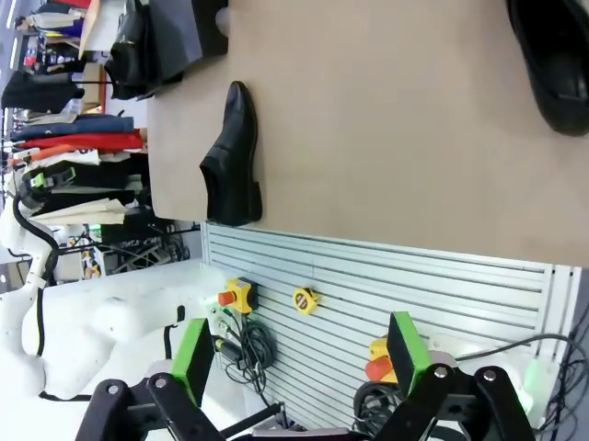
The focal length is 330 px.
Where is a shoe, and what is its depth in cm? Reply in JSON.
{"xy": [227, 164], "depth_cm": 56.4}
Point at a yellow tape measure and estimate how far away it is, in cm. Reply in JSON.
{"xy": [306, 299], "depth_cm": 74.6}
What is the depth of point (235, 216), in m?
0.589
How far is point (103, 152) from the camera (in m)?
1.589
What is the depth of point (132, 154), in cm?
179.2
